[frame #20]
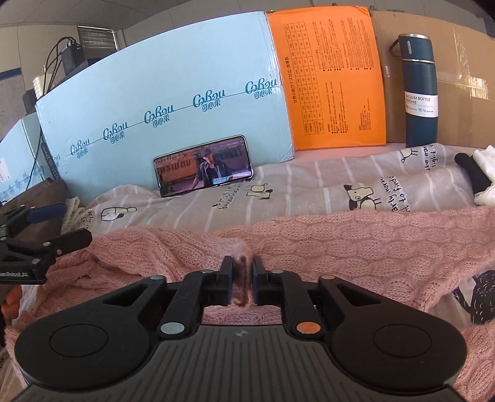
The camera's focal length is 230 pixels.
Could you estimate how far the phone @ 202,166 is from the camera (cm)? 37.8
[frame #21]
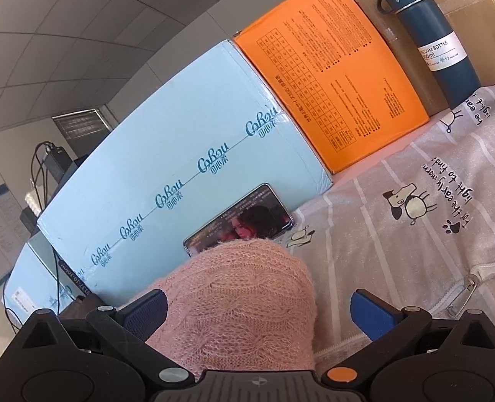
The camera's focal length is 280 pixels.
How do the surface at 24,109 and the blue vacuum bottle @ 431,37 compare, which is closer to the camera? blue vacuum bottle @ 431,37
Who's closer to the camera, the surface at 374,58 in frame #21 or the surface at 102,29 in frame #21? surface at 374,58 in frame #21
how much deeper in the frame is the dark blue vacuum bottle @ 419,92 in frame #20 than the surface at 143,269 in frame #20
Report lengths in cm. 6.5
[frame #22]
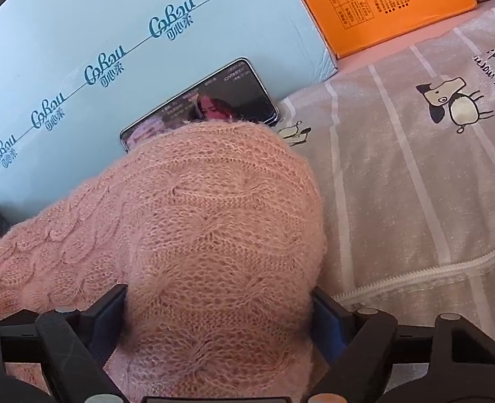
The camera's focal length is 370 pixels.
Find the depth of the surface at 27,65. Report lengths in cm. 35.1
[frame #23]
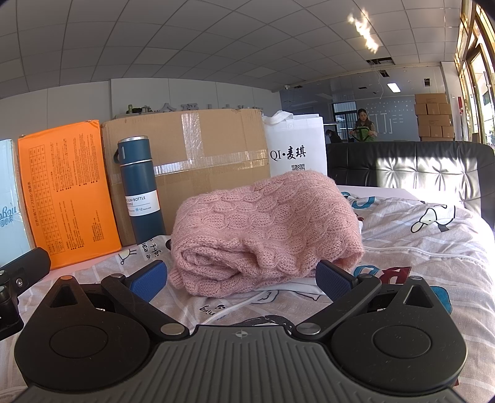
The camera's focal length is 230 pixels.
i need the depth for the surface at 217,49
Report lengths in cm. 308.9
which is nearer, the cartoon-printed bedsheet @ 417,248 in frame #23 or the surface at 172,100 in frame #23 cartoon-printed bedsheet @ 417,248 in frame #23
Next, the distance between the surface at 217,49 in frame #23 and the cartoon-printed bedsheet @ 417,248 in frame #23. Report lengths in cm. 387.9
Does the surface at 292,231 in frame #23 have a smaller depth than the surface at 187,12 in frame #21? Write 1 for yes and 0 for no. 1
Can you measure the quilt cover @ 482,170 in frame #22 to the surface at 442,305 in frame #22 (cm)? 7.8
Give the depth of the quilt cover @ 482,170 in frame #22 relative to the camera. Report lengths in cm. 16.1
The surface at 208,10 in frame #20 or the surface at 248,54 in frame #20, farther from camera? surface at 208,10 in frame #20
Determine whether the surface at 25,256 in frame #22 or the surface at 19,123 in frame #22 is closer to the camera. surface at 25,256 in frame #22
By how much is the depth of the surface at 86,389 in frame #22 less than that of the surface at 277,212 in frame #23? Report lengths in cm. 21.7
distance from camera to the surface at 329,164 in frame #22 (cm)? 22.9
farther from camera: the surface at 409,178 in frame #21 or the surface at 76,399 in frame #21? surface at 409,178 in frame #21
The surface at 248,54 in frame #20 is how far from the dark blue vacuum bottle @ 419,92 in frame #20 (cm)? 29.4
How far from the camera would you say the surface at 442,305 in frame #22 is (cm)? 12.5
